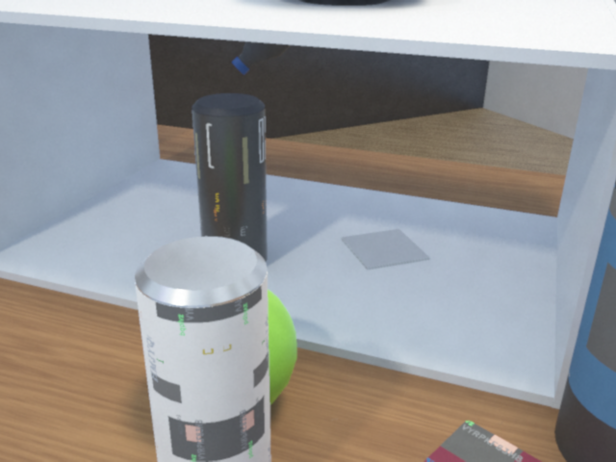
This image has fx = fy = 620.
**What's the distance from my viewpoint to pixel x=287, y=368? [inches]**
roughly 13.4 inches

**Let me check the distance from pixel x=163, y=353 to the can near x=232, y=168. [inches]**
roughly 8.9 inches

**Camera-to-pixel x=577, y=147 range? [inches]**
roughly 19.9 inches

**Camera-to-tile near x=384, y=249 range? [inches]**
roughly 20.9 inches

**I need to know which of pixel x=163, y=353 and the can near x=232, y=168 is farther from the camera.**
the can near x=232, y=168

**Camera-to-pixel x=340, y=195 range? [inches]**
roughly 25.3 inches

